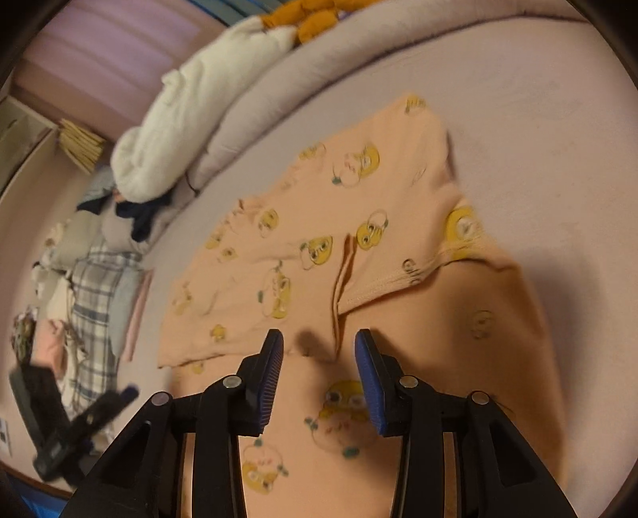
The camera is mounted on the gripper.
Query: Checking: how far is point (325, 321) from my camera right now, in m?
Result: 0.136
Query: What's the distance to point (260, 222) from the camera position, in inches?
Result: 9.0
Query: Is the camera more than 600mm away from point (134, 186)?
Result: No
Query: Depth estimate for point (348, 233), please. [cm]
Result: 15.1
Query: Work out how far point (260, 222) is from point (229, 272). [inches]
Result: 2.3
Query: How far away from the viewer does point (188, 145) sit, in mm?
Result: 364
